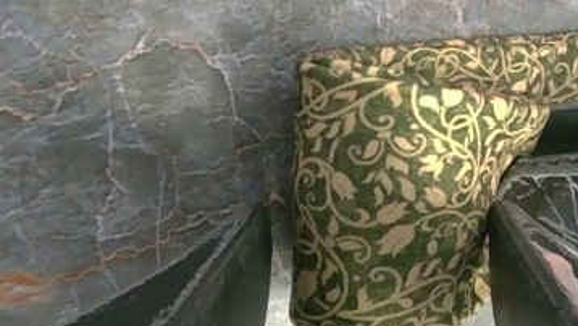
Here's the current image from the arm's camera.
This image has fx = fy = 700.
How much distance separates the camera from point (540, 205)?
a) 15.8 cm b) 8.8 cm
a) 15.8 cm

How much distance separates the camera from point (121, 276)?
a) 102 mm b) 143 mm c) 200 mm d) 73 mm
b) 143 mm

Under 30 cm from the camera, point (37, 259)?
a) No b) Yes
b) Yes

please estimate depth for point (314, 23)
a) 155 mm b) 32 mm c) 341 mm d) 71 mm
a) 155 mm

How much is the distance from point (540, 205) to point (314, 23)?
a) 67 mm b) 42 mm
a) 67 mm

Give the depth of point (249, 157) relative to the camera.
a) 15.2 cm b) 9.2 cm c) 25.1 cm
a) 15.2 cm

